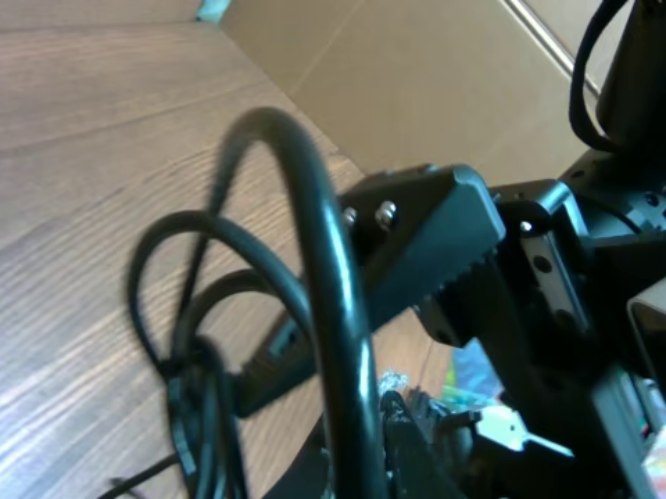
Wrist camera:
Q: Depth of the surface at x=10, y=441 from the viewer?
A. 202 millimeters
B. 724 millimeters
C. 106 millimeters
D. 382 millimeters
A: D
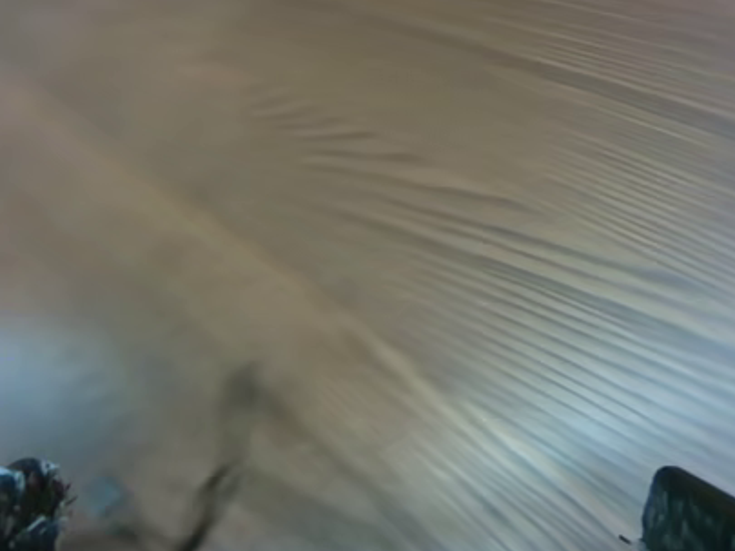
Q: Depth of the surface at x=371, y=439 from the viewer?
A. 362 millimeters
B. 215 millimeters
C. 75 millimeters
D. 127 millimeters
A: A
